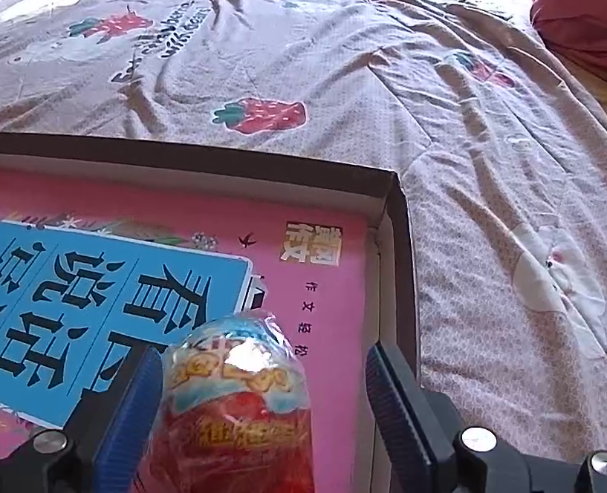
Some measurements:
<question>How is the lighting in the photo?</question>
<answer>Bright, with washed-out patches at the top.</answer>
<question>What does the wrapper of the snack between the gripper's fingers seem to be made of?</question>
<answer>It seems to be made of shiny, thin plastic.</answer>
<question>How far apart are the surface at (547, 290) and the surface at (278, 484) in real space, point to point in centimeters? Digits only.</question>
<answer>17.6</answer>
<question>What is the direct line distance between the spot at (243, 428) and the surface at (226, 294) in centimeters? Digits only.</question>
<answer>10.3</answer>
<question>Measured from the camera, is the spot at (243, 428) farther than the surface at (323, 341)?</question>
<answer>No</answer>
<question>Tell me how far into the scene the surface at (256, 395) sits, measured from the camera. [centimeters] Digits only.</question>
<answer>12.5</answer>
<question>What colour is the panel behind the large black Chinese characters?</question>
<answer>The panel is bright blue.</answer>
